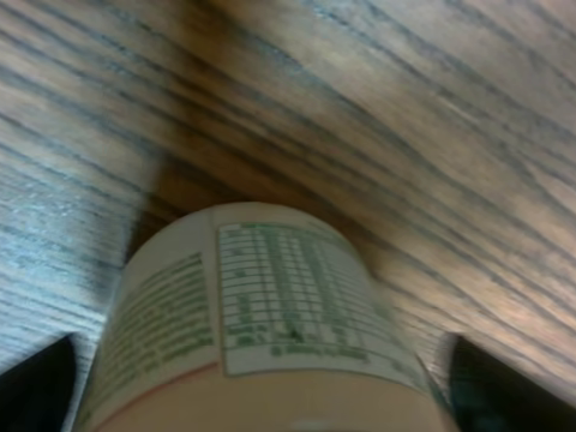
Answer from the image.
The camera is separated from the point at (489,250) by 11.4 cm.
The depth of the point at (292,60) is 8.0 cm.
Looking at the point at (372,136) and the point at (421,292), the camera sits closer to the point at (372,136).
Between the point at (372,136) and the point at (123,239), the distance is 6.4 cm.
